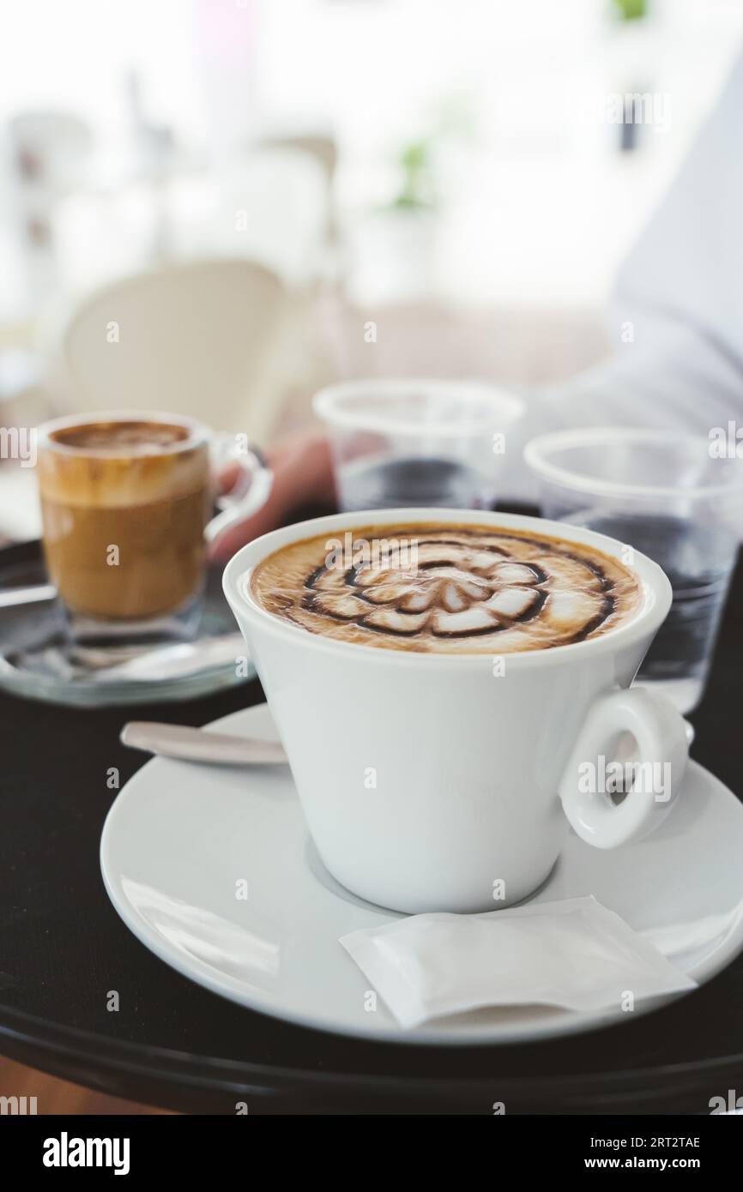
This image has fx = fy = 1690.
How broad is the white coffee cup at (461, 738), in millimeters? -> roughly 91 mm
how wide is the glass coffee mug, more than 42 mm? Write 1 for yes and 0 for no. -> 1
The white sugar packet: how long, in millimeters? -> roughly 69 mm
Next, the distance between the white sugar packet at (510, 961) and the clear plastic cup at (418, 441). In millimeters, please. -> roughly 226 mm
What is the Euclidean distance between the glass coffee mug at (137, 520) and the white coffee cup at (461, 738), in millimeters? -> roughly 190 mm
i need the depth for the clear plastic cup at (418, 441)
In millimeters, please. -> roughly 541 mm
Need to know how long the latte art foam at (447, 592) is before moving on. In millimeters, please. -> roughly 90 mm
